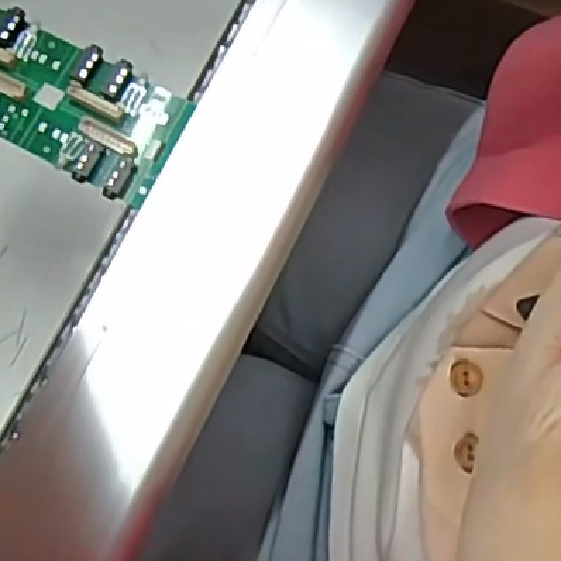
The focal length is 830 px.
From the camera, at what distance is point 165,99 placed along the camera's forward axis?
27.6 centimetres

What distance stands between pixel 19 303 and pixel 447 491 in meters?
0.198

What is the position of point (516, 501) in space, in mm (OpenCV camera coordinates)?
(58, 54, 217)

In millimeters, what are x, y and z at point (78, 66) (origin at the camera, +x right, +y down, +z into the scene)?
(-69, -73, 274)

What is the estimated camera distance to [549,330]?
24.1cm

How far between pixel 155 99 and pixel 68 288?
0.129 meters

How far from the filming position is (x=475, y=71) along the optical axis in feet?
3.324

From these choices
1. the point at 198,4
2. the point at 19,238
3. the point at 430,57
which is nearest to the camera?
the point at 19,238

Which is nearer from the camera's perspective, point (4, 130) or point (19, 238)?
point (4, 130)

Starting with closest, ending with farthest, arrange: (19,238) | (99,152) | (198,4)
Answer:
1. (99,152)
2. (19,238)
3. (198,4)

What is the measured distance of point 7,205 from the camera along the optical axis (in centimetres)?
36.8

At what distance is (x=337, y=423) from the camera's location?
388 mm

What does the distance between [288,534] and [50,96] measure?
0.236 metres

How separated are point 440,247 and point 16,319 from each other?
0.685ft

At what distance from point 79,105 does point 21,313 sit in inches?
5.02

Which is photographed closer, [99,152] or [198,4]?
[99,152]

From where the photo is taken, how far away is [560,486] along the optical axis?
20.8cm

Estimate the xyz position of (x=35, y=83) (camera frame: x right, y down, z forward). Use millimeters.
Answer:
(-84, -68, 274)

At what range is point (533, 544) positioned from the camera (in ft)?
0.686

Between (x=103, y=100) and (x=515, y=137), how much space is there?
7.31 inches

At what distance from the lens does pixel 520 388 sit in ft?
0.773

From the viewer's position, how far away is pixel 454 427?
0.949 ft
